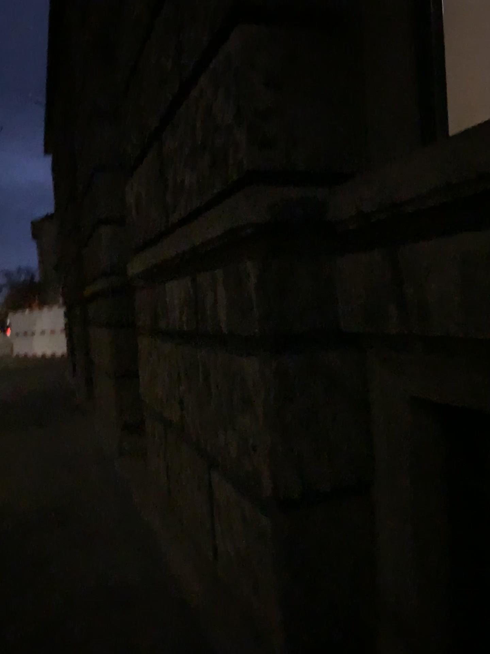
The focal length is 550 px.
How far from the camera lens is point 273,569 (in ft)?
5.78

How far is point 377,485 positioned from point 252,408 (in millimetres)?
491

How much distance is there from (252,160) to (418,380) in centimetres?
82

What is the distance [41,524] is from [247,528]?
234 centimetres

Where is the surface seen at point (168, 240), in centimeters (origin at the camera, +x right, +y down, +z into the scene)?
(-35, -37, 251)

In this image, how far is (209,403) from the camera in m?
2.16

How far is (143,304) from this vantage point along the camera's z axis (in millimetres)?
3535

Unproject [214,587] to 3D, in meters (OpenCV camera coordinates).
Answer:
(-0.13, 1.18, 2.42)

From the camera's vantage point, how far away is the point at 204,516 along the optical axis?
242 centimetres

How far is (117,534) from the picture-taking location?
3.46 metres

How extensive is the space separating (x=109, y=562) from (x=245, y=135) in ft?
8.20

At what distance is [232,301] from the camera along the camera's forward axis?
1.94 meters

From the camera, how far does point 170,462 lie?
2.96m

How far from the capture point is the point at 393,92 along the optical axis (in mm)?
1776

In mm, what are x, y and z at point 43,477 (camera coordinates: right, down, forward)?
(-1738, 1367, 4730)

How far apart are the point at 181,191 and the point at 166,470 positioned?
1589mm

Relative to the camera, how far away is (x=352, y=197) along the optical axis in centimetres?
162
